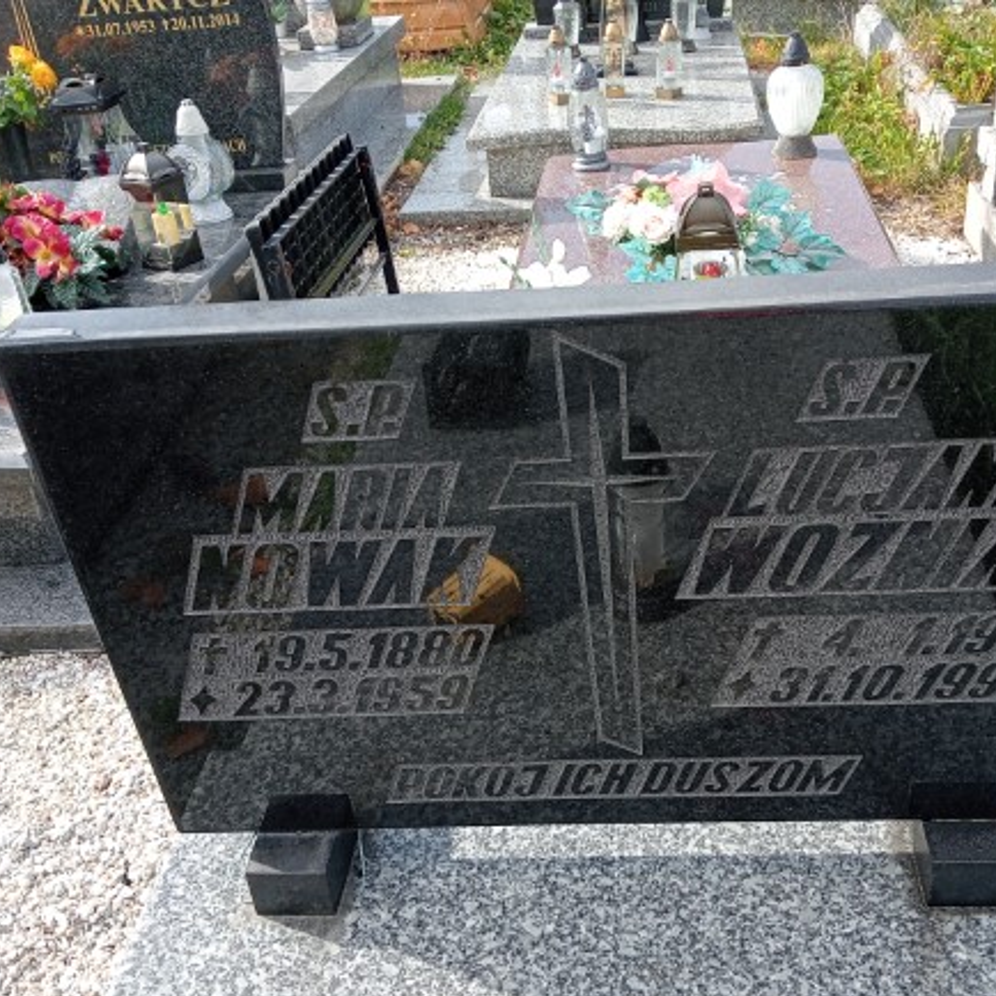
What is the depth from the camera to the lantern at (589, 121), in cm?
339.3
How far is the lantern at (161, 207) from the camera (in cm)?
309.0
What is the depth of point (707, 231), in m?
2.427
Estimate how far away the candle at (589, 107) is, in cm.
339.3
